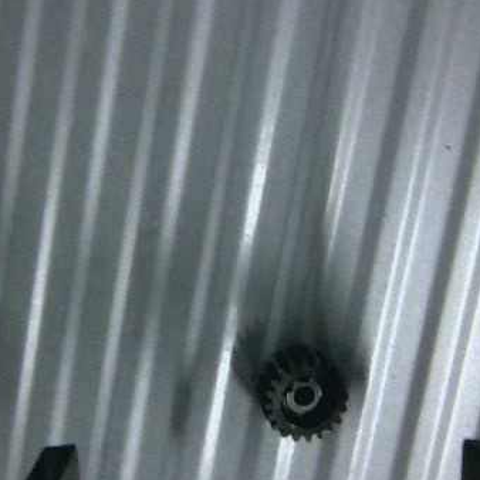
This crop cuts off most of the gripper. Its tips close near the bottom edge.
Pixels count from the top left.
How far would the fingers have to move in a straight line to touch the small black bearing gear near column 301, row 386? Around 0.02 metres
